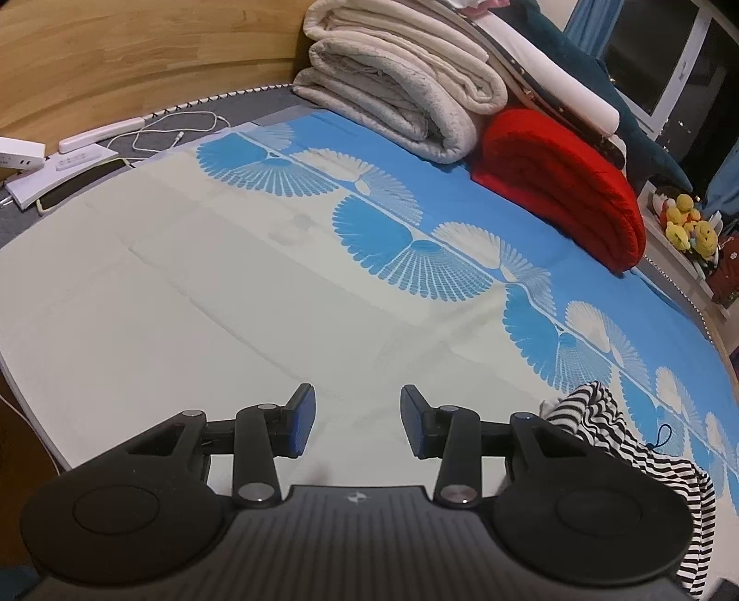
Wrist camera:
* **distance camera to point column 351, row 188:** 583 millimeters
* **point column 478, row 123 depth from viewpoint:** 780 millimeters
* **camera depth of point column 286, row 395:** 301 millimeters
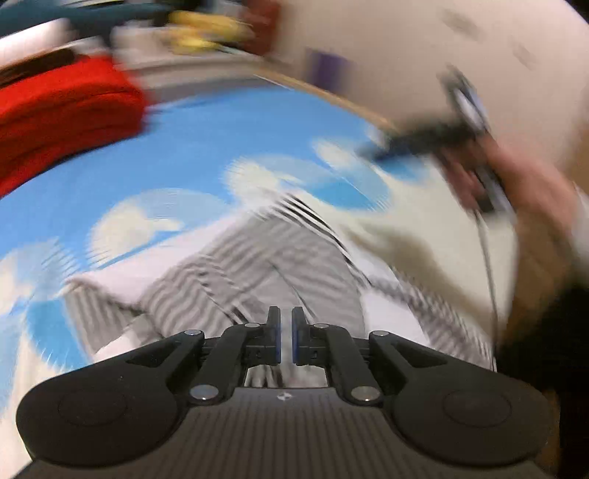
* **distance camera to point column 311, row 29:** 1193 millimeters
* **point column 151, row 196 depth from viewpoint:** 488 millimeters
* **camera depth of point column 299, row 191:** 571 millimeters
